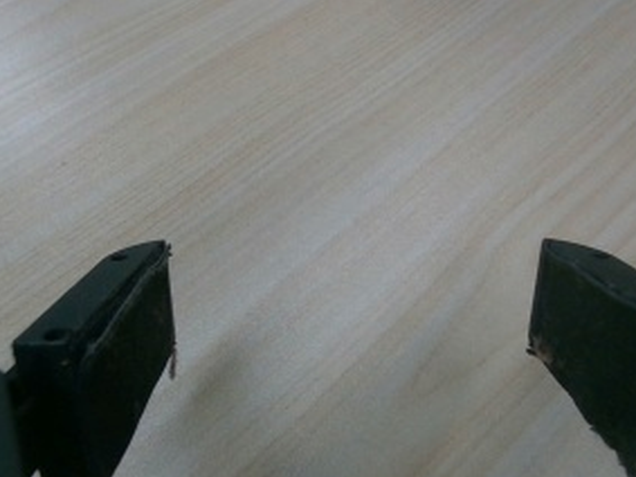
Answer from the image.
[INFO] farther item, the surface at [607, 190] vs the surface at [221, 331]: surface at [607, 190]
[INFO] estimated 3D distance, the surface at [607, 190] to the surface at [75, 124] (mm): 165
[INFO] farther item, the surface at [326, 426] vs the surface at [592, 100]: surface at [592, 100]
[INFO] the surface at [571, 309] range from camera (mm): 84
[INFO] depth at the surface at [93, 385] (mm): 65
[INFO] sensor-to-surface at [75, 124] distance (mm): 155
